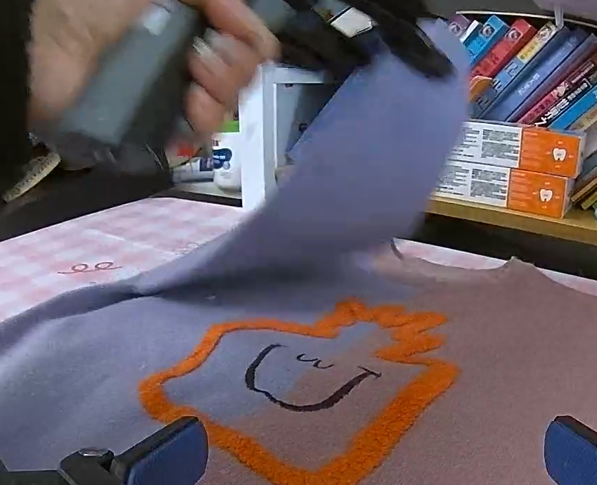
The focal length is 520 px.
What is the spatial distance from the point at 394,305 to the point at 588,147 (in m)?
0.291

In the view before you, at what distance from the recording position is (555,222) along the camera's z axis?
1.445ft

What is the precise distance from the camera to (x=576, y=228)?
1.404ft

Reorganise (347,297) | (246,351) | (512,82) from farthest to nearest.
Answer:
(512,82) → (347,297) → (246,351)

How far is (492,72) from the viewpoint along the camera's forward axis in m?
0.512

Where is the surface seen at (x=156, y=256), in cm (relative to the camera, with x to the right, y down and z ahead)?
(-13.5, 1.2, 48.7)

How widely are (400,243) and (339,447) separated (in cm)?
30.7

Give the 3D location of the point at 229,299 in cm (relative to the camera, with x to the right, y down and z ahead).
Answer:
(-4.7, 3.8, 35.4)

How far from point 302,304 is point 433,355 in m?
0.102

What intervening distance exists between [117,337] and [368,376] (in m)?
0.160

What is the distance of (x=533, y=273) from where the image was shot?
1.233 ft

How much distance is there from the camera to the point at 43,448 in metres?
0.212

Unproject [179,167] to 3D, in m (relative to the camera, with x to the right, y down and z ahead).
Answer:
(-0.198, -0.125, 0.854)

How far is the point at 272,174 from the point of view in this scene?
0.639 metres

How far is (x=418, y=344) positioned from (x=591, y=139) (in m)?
0.324

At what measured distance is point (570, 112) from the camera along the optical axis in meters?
0.463

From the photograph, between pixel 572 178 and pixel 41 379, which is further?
pixel 572 178

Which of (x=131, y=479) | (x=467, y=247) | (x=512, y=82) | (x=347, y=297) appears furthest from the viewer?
(x=467, y=247)

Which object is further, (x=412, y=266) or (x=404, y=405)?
(x=412, y=266)

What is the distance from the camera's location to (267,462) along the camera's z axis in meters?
0.203

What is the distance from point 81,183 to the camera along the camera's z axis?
67.5cm

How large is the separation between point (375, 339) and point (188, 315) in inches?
4.80
